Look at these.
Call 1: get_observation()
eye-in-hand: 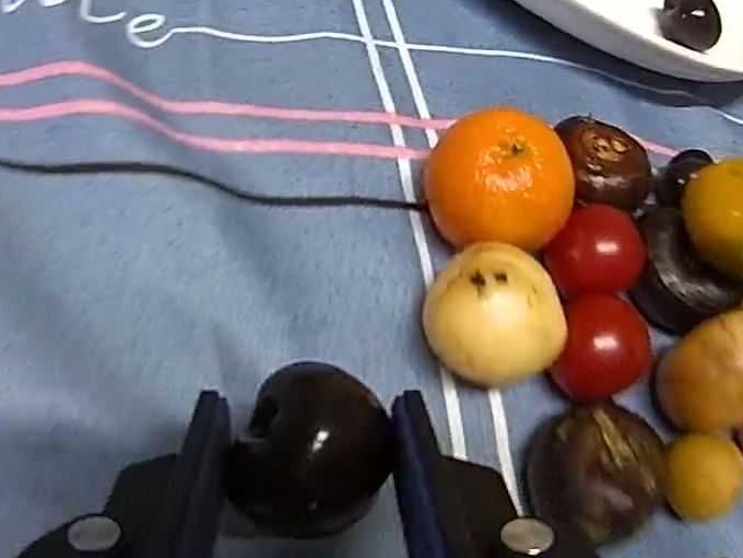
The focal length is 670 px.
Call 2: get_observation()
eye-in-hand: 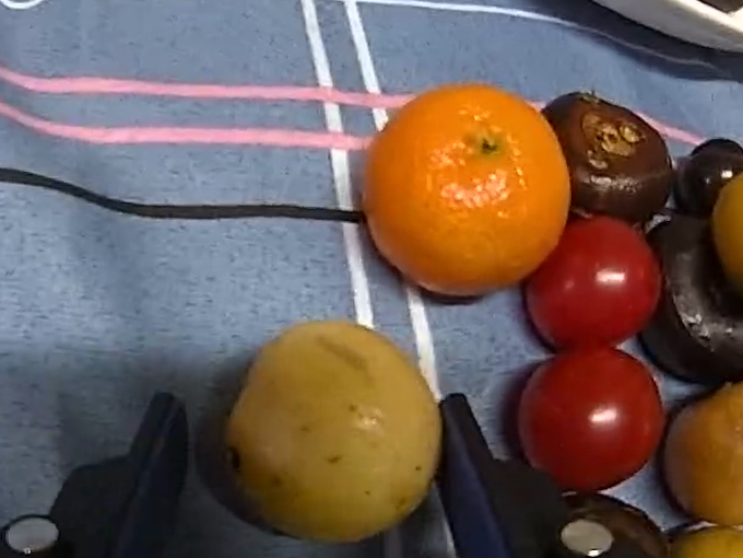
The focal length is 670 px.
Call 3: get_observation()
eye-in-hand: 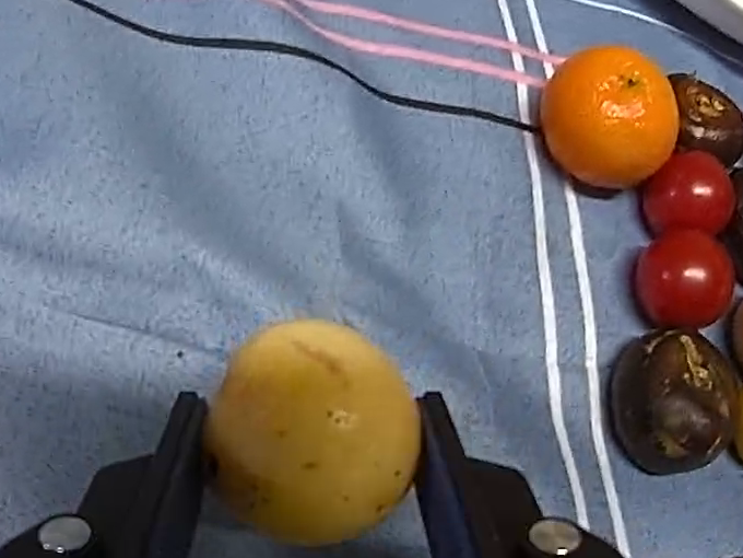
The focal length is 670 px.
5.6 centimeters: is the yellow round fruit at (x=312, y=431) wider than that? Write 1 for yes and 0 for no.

0

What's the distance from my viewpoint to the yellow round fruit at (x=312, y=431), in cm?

10.2 centimeters

